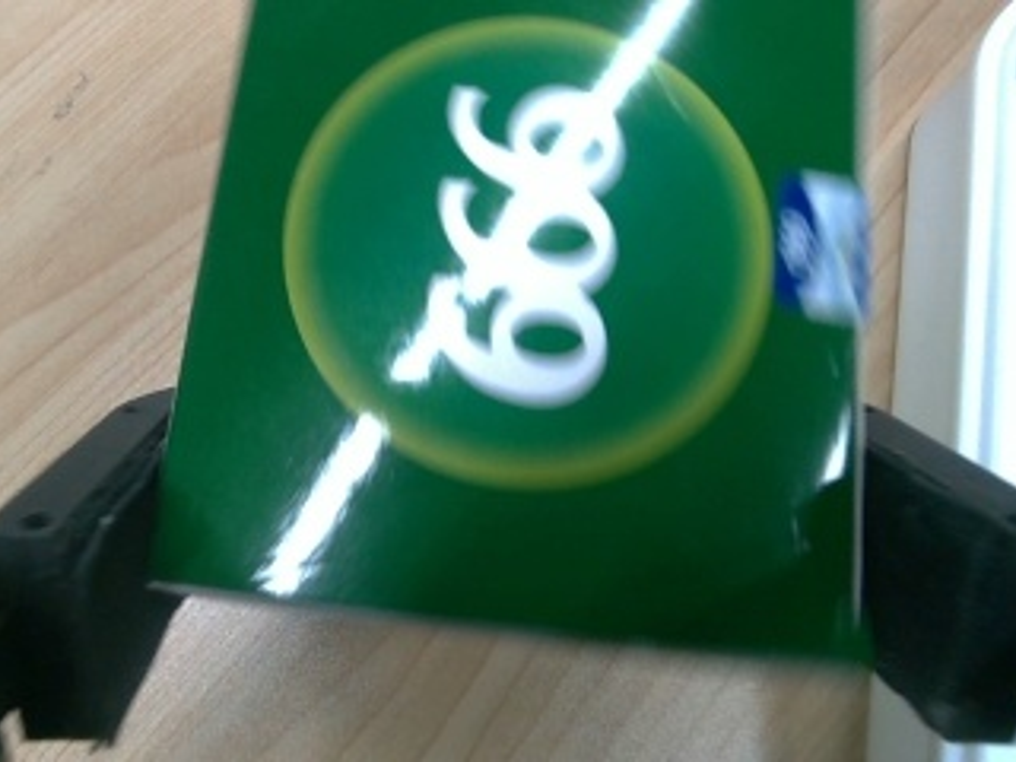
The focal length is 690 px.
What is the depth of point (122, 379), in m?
0.16
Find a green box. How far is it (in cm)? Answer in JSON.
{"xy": [515, 427], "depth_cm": 7.5}
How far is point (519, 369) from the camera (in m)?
0.07
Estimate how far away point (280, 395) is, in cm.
7.6
